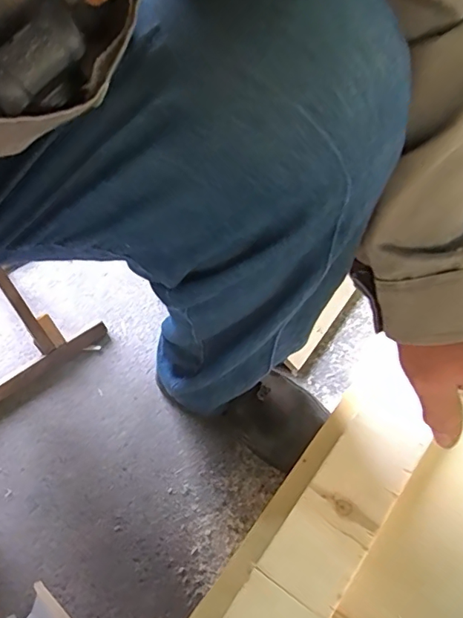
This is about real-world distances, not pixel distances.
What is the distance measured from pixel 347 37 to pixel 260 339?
22.8cm

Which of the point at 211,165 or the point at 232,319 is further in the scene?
the point at 232,319

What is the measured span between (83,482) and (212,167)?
486mm

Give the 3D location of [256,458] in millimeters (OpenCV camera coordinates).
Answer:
(31, 195, 620)

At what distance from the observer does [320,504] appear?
0.46 m

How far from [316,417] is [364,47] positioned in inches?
17.57

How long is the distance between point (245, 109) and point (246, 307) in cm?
17.4

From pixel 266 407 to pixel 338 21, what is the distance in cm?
43.1

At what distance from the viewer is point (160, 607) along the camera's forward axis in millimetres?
509

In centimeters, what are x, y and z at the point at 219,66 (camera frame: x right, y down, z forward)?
(-0.6, -10.8, 23.1)

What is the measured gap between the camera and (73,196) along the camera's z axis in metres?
0.29

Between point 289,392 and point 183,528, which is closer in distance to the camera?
point 183,528

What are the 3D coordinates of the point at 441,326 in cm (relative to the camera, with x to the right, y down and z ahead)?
(14.3, 1.4, 35.5)

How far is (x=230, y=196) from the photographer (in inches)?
10.12

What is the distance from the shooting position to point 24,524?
0.56 metres

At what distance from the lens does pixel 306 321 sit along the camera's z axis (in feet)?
1.46

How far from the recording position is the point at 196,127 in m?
0.24

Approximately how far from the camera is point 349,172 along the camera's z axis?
0.848ft

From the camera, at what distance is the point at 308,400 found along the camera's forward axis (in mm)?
622

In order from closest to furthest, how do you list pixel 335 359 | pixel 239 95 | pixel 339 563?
pixel 239 95 < pixel 339 563 < pixel 335 359

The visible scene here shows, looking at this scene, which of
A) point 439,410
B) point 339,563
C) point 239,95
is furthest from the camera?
point 339,563

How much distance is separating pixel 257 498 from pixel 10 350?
411 mm

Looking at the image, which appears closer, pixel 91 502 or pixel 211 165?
pixel 211 165
